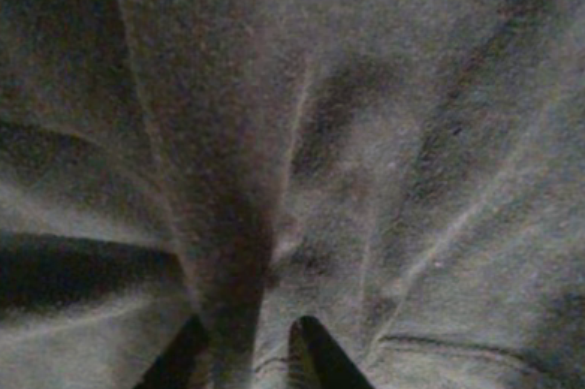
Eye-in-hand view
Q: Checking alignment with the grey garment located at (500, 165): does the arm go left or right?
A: Right.
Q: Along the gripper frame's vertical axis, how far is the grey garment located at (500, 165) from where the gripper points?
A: Up: 2.3 cm.
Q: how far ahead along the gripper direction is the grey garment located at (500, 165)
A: 3.2 cm.
